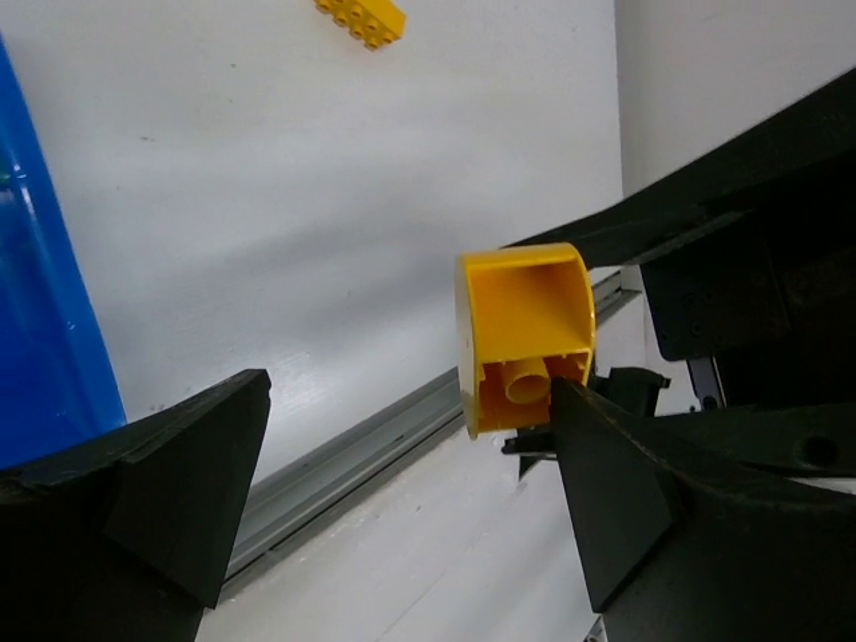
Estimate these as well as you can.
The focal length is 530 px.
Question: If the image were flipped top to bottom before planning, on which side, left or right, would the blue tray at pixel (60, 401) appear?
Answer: left

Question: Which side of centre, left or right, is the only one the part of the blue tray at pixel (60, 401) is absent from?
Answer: right

